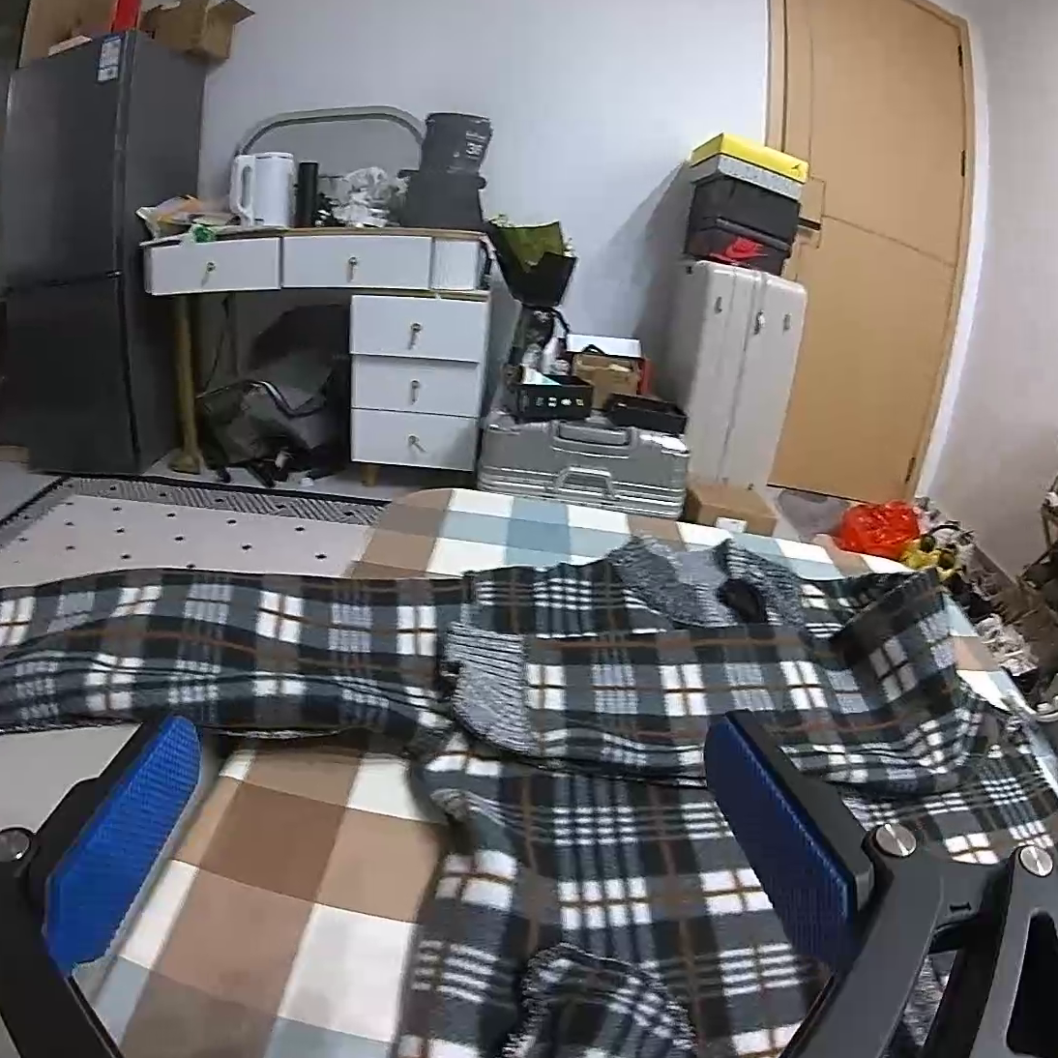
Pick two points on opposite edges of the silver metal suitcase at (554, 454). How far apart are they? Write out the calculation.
Physical span: about 45.7 cm
Opposite edges: (482, 443), (687, 476)
Span in the image = sqrt((687 - 482)^2 + (476 - 443)^2) = 208 px
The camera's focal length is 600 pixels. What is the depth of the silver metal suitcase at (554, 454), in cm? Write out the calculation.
Distance = focal length * physical span / span in the image = 600 * 45.7 / 208 = 131.8 cm
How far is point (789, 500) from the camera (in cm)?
183.0
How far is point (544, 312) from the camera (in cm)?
153.2
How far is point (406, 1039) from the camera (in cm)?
17.7
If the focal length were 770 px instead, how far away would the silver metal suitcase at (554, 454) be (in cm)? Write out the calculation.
Distance = focal length * physical span / span in the image = 770 * 45.7 / 208 = 169.2 cm
